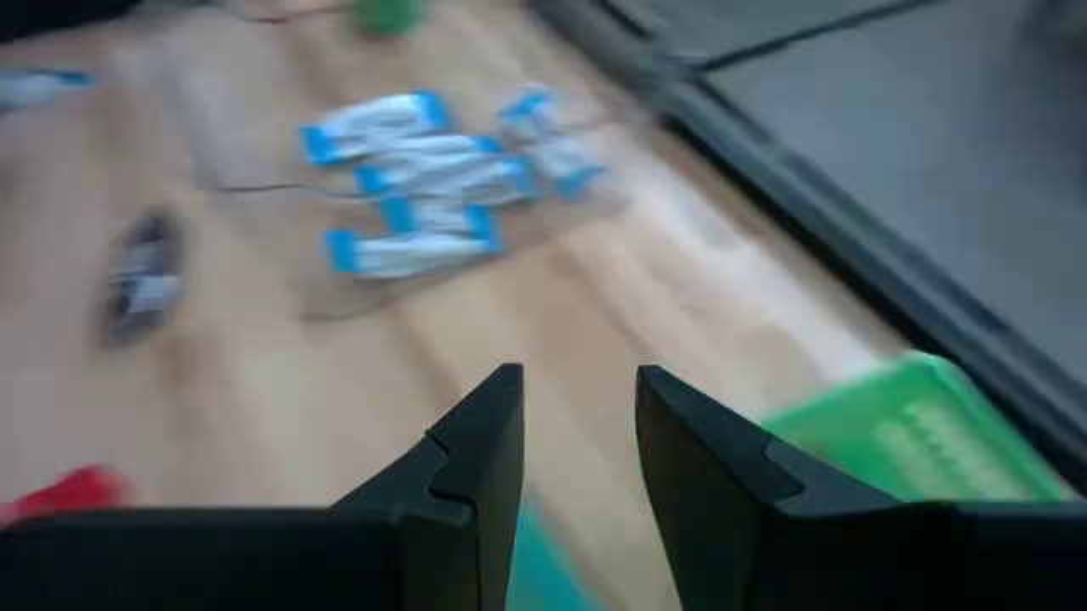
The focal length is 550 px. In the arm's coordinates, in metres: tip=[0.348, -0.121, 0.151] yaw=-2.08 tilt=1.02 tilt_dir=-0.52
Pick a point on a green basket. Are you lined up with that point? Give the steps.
Green basket: at (907, 430)
Where the gripper would land if it went straight down: (562, 571)
Offset right in the image ≈ 0.156 m
Offset up in the image ≈ 0.054 m
Image right, in the arm's axes = (cos(yaw), sin(yaw)) = (cos(-2.08), sin(-2.08)) = (-0.487, -0.873)
Image up, in the arm's axes = (-sin(yaw), cos(yaw)) = (0.873, -0.487)
Move = offset right × image right + offset up × image up = 0.156 × (-0.487, -0.873) + 0.054 × (0.873, -0.487) = (-0.029, -0.162) m
Goal = tip + move = (0.348, -0.121) + (-0.029, -0.162) = (0.319, -0.283) m
Length of the move = √((-0.029)² + (-0.162)²) = 0.165 m
Lined up (within 0.02 m)? 0.165 ≥ 0.02, so no
